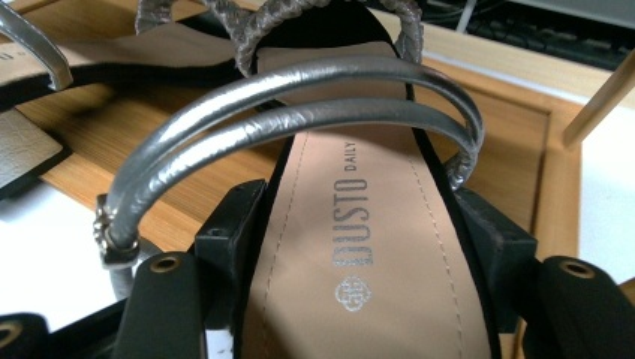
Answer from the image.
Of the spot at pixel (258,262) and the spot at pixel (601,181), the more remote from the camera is the spot at pixel (601,181).
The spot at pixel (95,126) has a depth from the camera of 20.2cm.
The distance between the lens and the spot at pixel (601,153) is 21.1cm.
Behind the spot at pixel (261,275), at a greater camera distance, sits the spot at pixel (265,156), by 12.0cm.
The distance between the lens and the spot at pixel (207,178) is 18.1cm.
